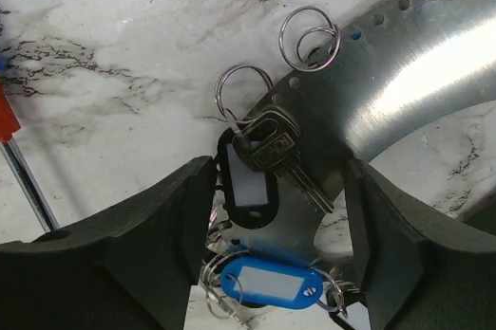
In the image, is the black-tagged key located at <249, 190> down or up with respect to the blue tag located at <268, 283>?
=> up
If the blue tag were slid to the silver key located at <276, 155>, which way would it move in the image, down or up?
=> up
